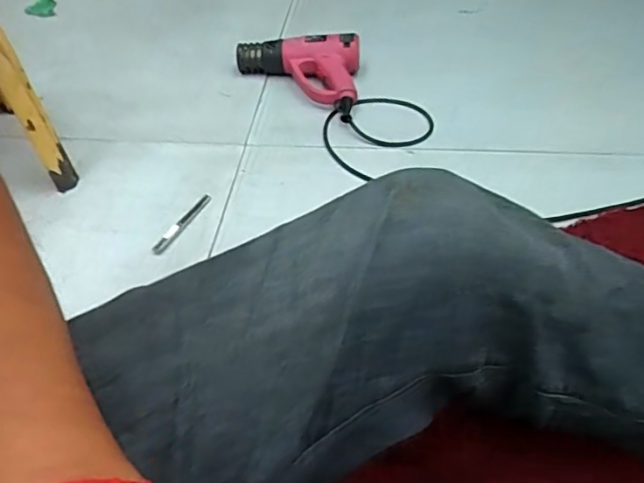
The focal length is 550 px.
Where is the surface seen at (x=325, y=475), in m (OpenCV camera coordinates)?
(0.002, 0.149, 0.352)

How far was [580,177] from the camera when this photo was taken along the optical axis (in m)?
0.834

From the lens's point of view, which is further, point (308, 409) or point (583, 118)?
point (583, 118)

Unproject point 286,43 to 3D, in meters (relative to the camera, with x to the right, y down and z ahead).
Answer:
(-0.067, -0.375, 1.046)

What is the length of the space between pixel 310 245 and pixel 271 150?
0.565 m

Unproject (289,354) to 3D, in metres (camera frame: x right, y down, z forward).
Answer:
(-0.020, 0.067, 0.329)

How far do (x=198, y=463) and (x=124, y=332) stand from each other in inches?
3.66

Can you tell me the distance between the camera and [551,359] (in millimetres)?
373

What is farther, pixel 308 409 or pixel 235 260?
pixel 235 260

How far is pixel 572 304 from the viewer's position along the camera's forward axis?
370mm

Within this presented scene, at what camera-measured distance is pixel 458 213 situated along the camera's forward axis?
1.176ft

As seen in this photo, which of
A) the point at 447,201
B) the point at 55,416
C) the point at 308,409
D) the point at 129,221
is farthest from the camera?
the point at 129,221

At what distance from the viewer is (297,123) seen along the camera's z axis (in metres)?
0.936

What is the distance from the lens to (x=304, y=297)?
0.335 m

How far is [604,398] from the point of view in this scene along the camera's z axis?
37.8 cm

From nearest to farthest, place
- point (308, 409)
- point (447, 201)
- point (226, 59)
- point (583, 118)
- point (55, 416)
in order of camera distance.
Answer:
point (55, 416) < point (308, 409) < point (447, 201) < point (226, 59) < point (583, 118)

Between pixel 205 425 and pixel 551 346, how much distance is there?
9.08 inches

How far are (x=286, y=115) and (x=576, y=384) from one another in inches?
27.41

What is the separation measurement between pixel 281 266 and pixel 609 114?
4.687 ft

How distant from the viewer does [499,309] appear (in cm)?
35.3

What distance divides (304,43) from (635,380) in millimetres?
800

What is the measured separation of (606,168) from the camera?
826 millimetres

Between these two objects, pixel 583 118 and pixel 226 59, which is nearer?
pixel 226 59
